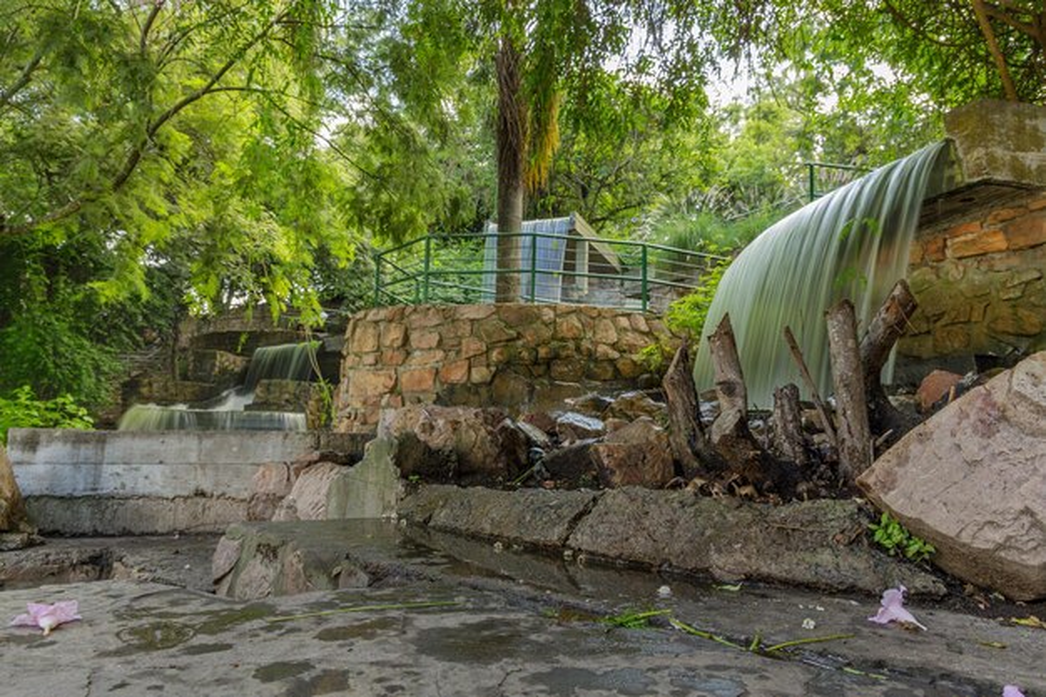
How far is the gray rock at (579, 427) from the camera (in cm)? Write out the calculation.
Edges: (556, 428), (604, 425)
Physical size ≈ 36.0 cm
Size in the image = √((604 − 556)² + (428 − 425)²) = 48 px
Focal length ≈ 670 px
Distance from the camera = focal length × physical size / size in the image = 670 × 36.0 / 48 = 502.5 cm
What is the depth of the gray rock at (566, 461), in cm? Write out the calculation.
Edges: (541, 464), (595, 464)
Physical size ≈ 31.1 cm
Size in the image = 595 − 541 = 54 px
Distance from the camera = focal length × physical size / size in the image = 670 × 31.1 / 54 = 385.9 cm
